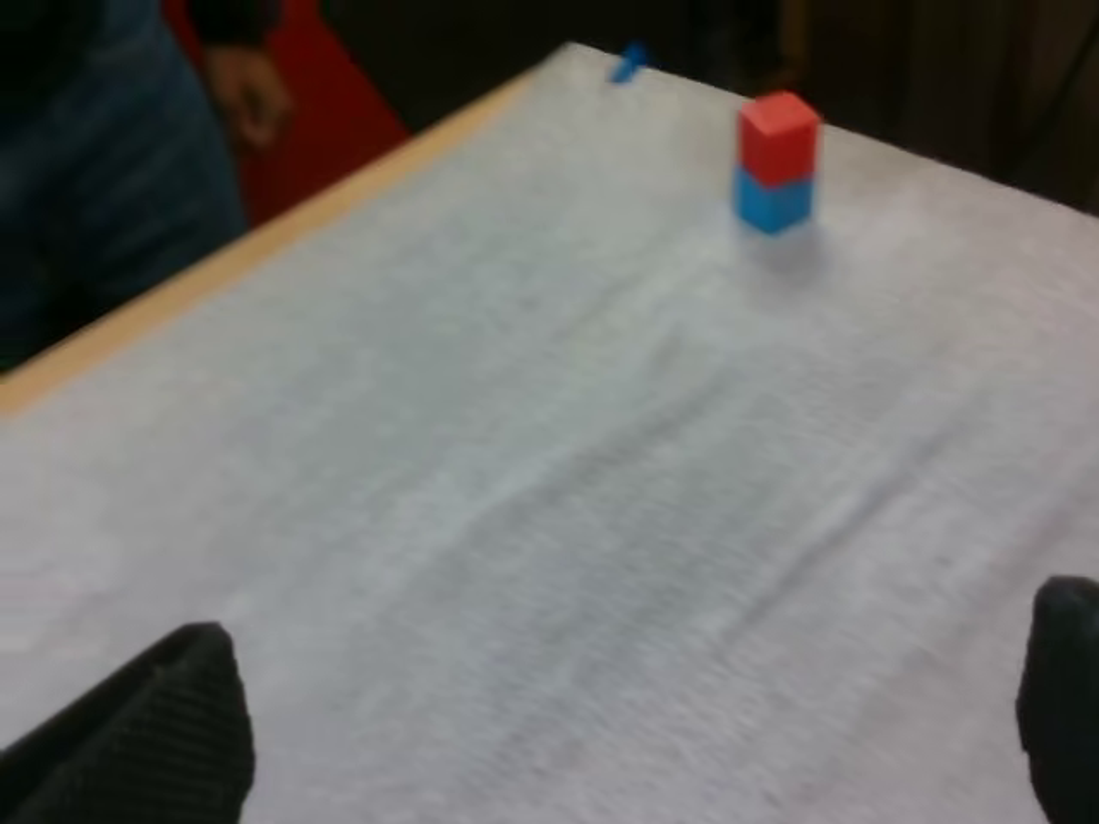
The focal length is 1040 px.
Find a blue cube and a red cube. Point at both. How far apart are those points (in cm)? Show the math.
Blue cube: pixel (773, 210), depth ≈ 69.8 cm
Red cube: pixel (780, 124), depth ≈ 66.2 cm
Gap in the image plane ≈ 4.6 cm
Depth gap = 69.8 − 66.2 = 3.6 cm
Total distance = √(gap in the image plane² + depth gap²) = √(4.6² + 3.6²) = 5.8 cm
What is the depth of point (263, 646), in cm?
51.7
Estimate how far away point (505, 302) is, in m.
0.691
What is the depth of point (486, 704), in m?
0.479
